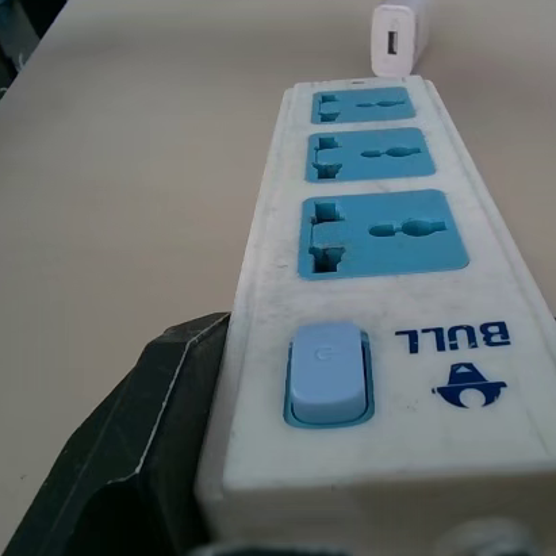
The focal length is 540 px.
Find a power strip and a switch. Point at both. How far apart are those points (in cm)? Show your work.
Power strip: pixel (402, 394), depth ≈ 7.4 cm
Switch: pixel (328, 363), depth ≈ 7.4 cm
Gap across the image ≈ 1.1 cm
Depth gap = 7.4 − 7.4 = 0.0 cm
Distance = √(gap across the image² + depth gap²) = √(1.1² + 0.0²) = 1.1 cm
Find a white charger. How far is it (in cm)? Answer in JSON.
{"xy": [399, 22], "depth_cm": 26.9}
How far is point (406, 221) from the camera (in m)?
0.11
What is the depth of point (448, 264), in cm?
9.8
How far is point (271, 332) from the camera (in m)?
0.09
